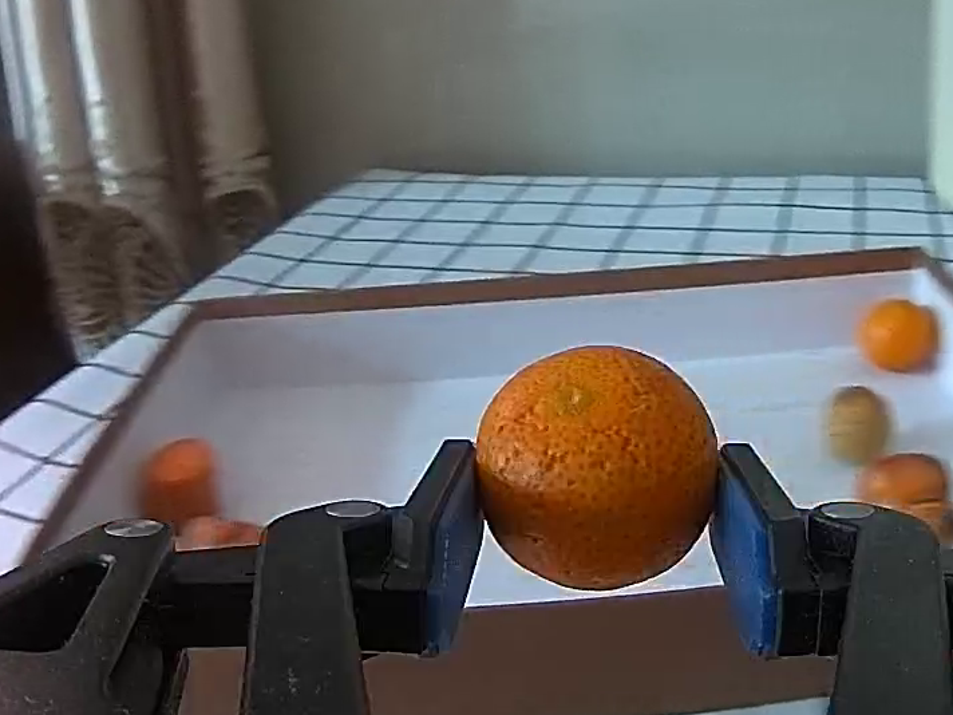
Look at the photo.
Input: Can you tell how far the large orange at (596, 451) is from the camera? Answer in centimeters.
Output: 13.6 cm
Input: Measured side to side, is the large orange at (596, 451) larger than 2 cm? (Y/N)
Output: Y
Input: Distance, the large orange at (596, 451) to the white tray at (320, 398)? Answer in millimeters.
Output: 326 mm
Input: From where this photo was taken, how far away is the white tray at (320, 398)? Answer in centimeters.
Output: 43.3 cm
